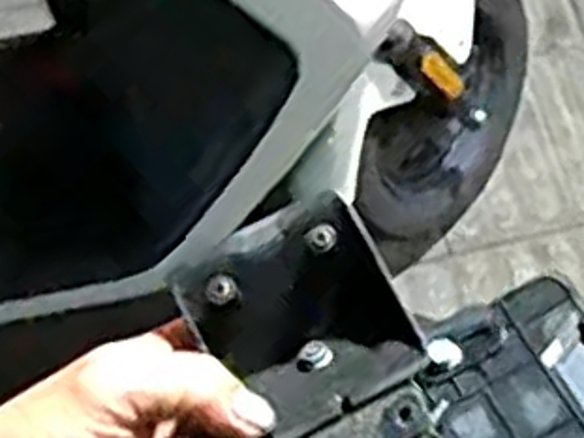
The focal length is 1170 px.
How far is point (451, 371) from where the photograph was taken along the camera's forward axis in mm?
448

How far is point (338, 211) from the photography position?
1.510 feet

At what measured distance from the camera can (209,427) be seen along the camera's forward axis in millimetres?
420

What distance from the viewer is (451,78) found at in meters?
1.341

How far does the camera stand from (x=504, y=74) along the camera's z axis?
4.962ft

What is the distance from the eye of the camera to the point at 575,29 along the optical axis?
5.650 ft

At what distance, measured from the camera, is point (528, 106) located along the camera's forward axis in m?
1.692
